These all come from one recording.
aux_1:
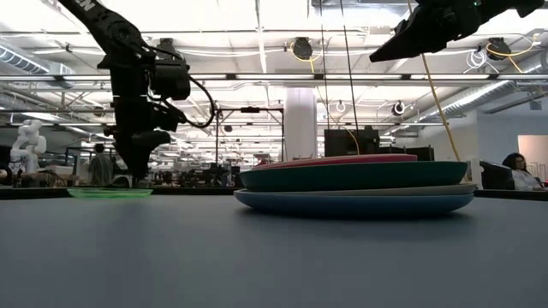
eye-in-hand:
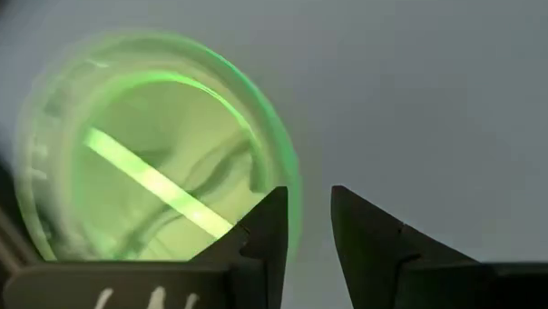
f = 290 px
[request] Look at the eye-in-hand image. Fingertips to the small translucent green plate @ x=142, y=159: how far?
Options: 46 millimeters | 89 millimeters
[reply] 89 millimeters
